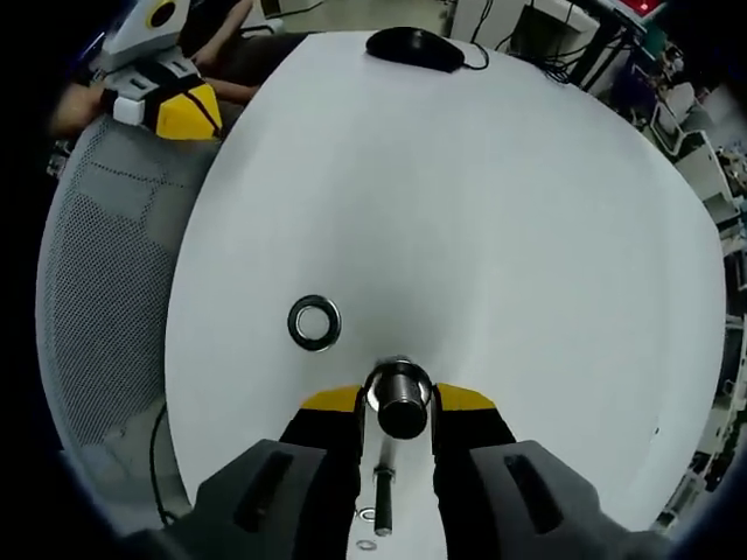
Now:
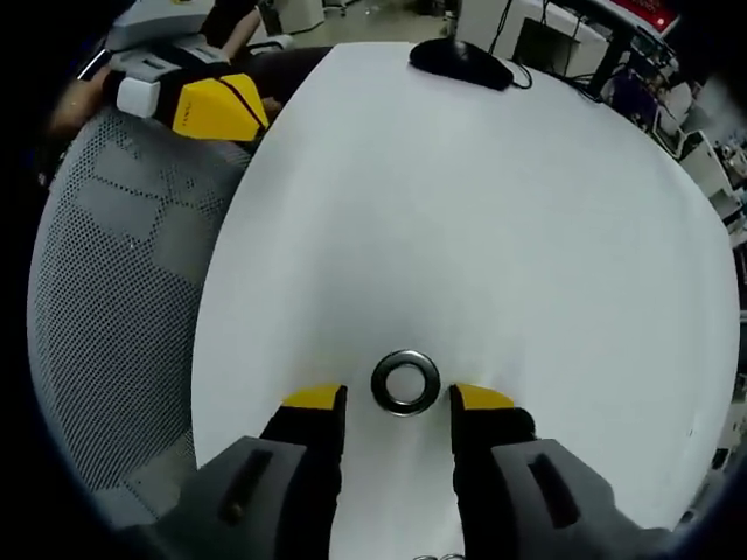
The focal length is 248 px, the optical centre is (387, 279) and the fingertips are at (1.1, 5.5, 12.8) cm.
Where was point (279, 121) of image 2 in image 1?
[247, 113]
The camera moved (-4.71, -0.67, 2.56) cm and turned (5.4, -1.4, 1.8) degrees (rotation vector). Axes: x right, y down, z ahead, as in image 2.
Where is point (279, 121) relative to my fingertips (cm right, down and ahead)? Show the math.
Match in image 1: (247, 113)
Lens distortion: too large to triangulate
Depth by eye ≈ 17.5 cm
Right of the camera ≈ -9.8 cm
Down from the camera ≈ -14.3 cm
From the fingertips = (right, down, depth) - fingertips = (-9.8, -14.3, 17.5) - (1.1, 5.5, 12.8) = (-10.9, -19.8, 4.7) cm
Between the fingers? no
